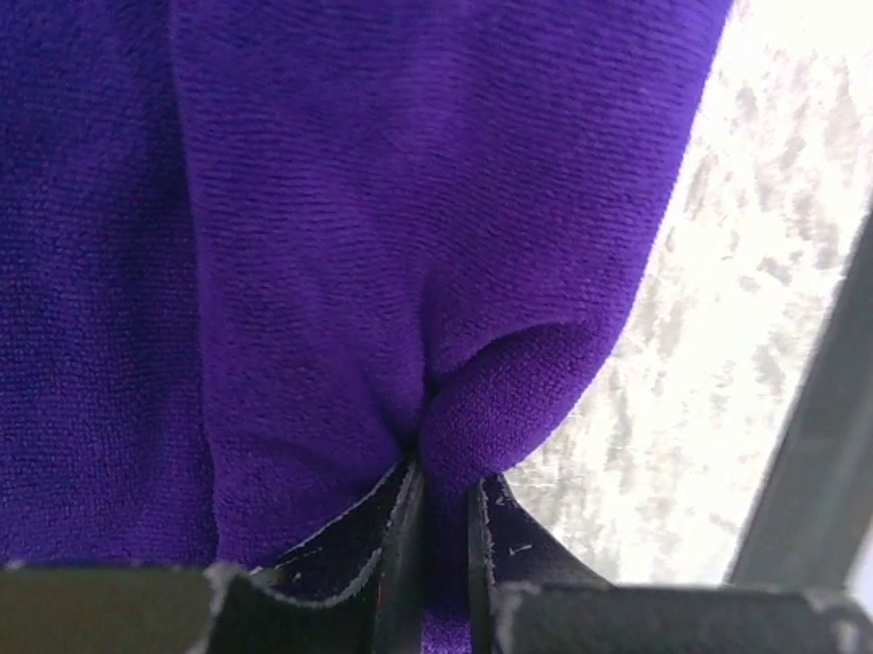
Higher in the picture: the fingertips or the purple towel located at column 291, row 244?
the purple towel located at column 291, row 244

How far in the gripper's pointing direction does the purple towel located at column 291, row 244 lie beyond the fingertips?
0.8 cm

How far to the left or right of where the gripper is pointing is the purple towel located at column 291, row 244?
left 2.7 cm

